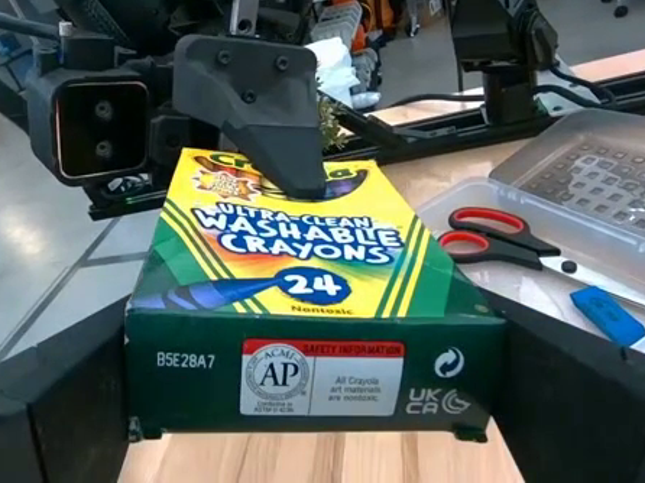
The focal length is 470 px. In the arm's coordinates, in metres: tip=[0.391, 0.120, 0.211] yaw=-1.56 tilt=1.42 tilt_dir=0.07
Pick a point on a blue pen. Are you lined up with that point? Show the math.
Blue pen: at (609, 311)
Spot straight below the gripper: (305, 304)
Gap right in the picture ≈ 0.163 m
Gap up in the picture ≈ 0.156 m
Picture right, in the arm's axes = (cos(yaw), sin(yaw)) = (cos(-1.56), sin(-1.56)) = (0.011, -1.000)
Picture up, in the arm's axes = (-sin(yaw), cos(yaw)) = (1.000, 0.011)
Move = gap right × picture right + gap up × picture up = 0.163 × (0.011, -1.000) + 0.156 × (1.000, 0.011) = (0.158, -0.161) m
Target = tip + move = (0.391, 0.120) + (0.158, -0.161) = (0.549, -0.041) m
Length of the move = √(0.158² + (-0.161)²) = 0.226 m
Lined up (within 0.02 m)? 0.226 ≥ 0.02, so no
